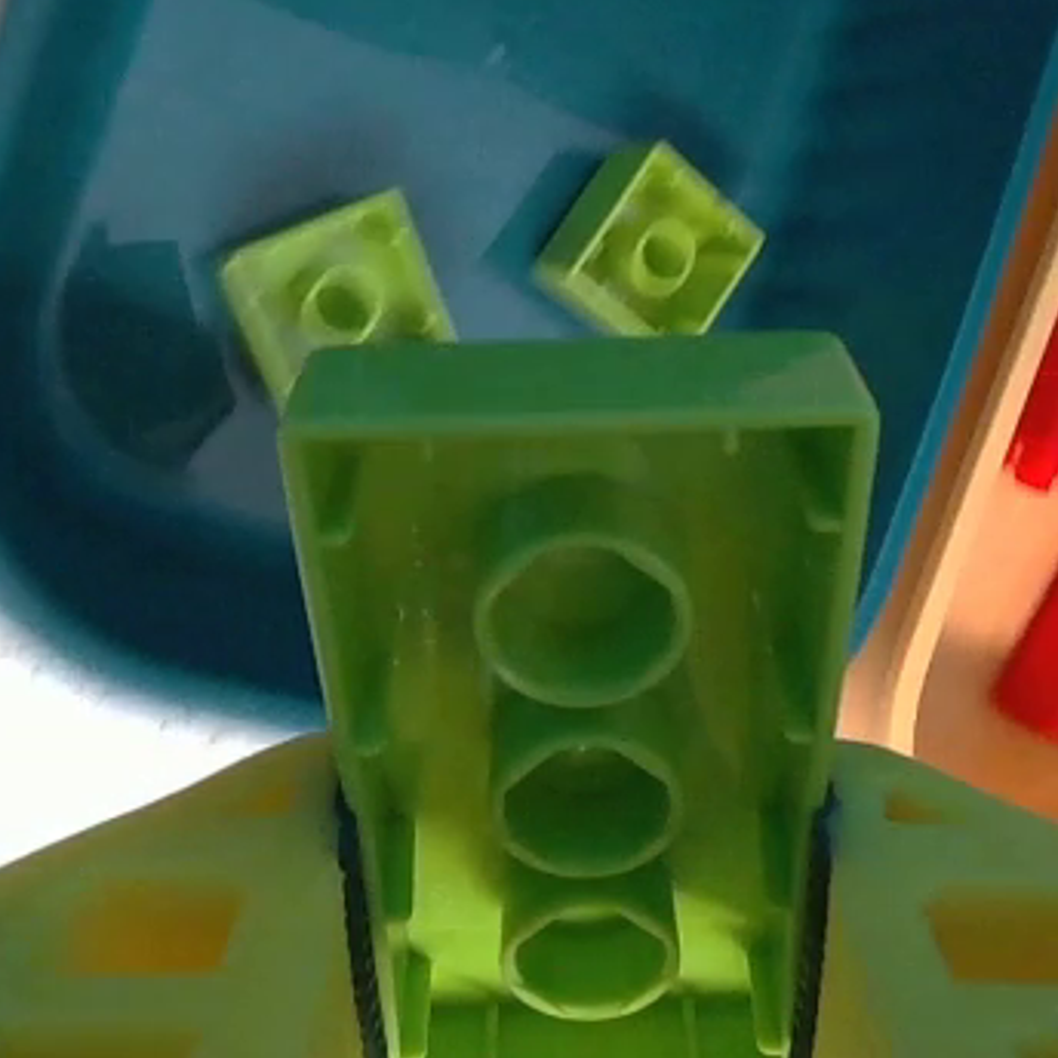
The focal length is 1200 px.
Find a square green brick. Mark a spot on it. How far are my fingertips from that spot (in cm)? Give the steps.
Where the fingertips would meet: at (588, 813), depth ≈ 9.3 cm
Square green brick: at (650, 250), depth ≈ 24.1 cm
Ahead = object depth − fingertip depth = 24.1 − 9.3 = 14.8 cm
Right of the fingertips ≈ 1.4 cm
Down from the fingertips ≈ -5.9 cm
Distance = √(ahead² + right² + down²) = √(14.8² + 1.4² + (-5.9)²) = 16.0 cm
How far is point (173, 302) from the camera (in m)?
0.218
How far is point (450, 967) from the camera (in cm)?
8.7
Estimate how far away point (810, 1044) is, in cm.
6.8
